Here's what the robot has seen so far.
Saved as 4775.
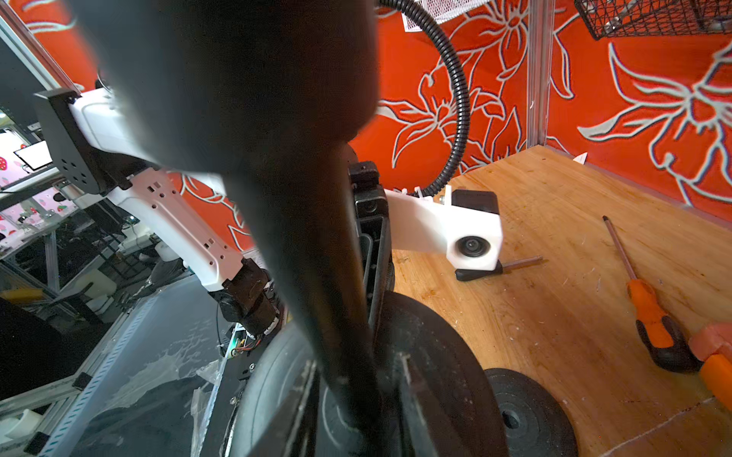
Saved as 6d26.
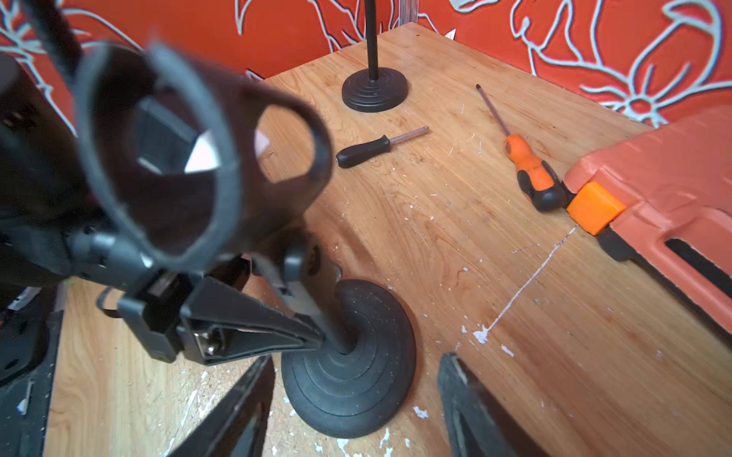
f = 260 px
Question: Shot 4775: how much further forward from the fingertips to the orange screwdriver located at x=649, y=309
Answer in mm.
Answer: 171

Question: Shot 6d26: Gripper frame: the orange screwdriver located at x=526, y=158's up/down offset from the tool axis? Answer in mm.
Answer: up by 18

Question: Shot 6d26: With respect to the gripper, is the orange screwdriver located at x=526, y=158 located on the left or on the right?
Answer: right

